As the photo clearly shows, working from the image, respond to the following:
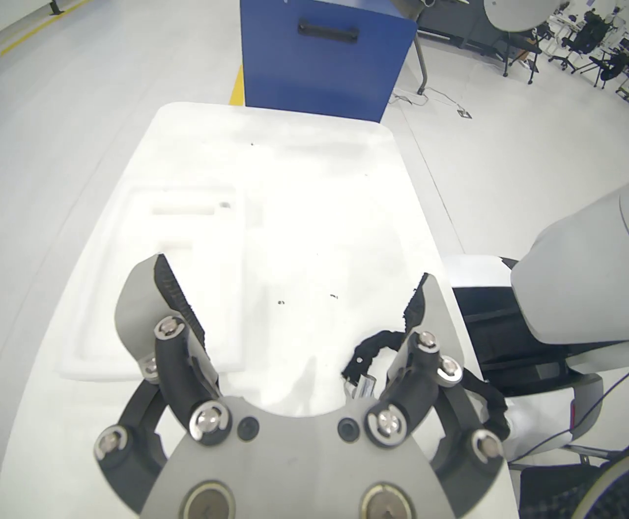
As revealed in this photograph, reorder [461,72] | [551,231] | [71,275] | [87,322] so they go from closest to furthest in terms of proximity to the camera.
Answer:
[87,322], [71,275], [551,231], [461,72]

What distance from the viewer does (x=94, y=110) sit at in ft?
4.79

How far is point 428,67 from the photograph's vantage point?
2595 millimetres

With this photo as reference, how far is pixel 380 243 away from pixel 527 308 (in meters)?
0.26

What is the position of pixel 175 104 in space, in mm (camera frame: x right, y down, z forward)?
(-316, -399, 569)

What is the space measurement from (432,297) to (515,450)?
28.96 inches

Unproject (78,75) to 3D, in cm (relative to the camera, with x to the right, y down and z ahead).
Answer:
(-176.0, -148.9, 165.3)

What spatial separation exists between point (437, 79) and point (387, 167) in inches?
115.12

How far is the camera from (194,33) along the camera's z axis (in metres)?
2.20

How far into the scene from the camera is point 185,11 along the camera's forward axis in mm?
2494

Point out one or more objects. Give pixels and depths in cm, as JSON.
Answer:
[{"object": "blue cabinet", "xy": [325, 60], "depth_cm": 56.5}]

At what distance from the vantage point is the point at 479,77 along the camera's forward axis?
8.774 ft

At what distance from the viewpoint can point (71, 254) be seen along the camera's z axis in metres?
0.98

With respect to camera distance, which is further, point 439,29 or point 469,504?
point 439,29

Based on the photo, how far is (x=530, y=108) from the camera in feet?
8.06

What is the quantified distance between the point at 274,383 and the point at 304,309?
4.08 inches

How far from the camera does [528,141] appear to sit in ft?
6.76
